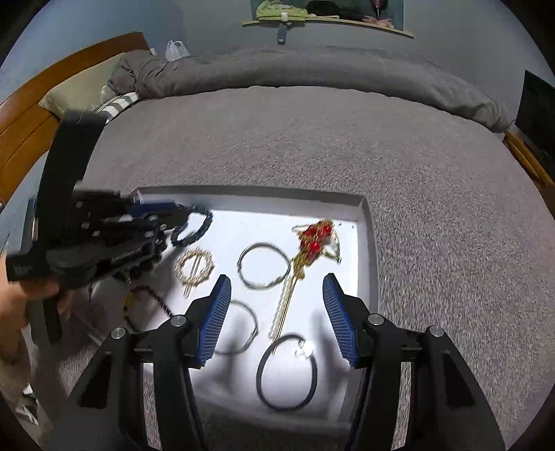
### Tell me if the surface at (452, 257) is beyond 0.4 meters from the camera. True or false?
False

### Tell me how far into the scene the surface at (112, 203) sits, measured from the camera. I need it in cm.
15.6 centimeters

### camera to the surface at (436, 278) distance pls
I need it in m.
0.153 meters

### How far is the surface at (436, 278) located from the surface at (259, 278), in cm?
16.6 centimeters

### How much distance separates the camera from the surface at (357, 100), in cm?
44.8 centimeters

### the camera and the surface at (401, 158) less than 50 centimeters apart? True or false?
True

